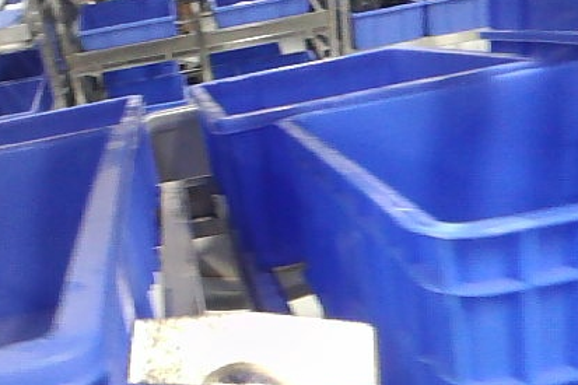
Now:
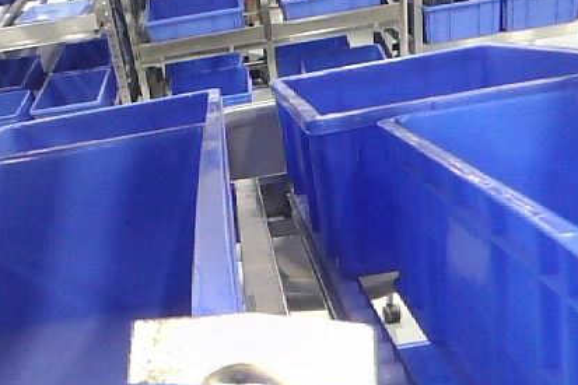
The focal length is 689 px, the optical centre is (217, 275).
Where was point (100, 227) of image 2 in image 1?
[18, 229]
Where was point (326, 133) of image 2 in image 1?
[231, 133]
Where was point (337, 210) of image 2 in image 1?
[248, 206]
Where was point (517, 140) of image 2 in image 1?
[406, 135]
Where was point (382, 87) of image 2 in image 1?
[298, 90]
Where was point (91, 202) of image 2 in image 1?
[8, 205]
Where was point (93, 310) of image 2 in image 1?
[15, 310]
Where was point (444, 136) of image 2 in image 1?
[339, 133]
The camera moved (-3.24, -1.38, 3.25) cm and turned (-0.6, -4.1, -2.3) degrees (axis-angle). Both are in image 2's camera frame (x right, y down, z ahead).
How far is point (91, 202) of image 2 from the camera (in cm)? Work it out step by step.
Match in image 1: (8, 205)
Lens distortion: small
Corrected for the turn = (8, 205) rotated by (0.6, 4.1, 2.3) degrees = (64, 192)
Shift in x = 64 - 91 = -27 px
Pixels from centre = 64 - 217 = -153 px
Depth = (focal length * move right - pixels from centre * move ahead) / shift = (689 * (-3.24) - (-153) * 3.25) / (-27) = (-2232.36 - (-497.25)) / (-27) = -1735.11 / (-27) = 64.3 cm
